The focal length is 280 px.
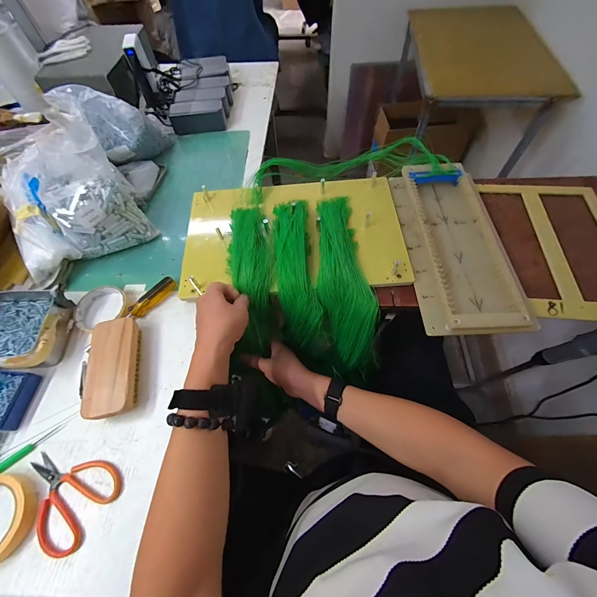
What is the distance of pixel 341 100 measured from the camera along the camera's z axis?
1.257m

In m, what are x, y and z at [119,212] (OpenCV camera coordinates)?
(-0.312, -0.150, 0.497)

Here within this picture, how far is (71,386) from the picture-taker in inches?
17.14

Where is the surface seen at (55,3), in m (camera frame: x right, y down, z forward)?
(-0.997, -1.211, 1.168)

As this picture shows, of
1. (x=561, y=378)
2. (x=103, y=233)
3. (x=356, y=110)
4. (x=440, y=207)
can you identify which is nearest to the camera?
(x=103, y=233)

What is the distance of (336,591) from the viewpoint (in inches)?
10.00

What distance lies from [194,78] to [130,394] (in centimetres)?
77.8

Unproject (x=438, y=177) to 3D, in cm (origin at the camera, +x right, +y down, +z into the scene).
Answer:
(27.0, -23.3, 54.8)

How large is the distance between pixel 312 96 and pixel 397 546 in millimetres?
2575

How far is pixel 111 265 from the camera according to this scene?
0.543m

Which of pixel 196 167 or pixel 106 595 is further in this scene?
pixel 196 167

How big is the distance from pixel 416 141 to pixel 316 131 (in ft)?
4.634

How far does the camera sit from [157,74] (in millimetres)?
772

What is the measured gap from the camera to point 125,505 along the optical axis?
0.357m

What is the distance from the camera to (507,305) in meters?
0.421

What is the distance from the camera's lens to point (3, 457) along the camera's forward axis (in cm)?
39.3

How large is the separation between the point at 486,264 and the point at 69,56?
107.4 centimetres

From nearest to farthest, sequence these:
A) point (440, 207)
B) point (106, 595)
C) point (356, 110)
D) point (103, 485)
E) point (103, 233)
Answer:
1. point (106, 595)
2. point (103, 485)
3. point (103, 233)
4. point (440, 207)
5. point (356, 110)

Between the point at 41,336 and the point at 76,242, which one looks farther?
the point at 76,242

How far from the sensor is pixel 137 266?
0.544 m

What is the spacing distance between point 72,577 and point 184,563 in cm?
19.5

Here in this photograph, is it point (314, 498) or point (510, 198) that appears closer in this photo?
point (314, 498)

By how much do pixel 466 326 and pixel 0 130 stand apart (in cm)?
106.3
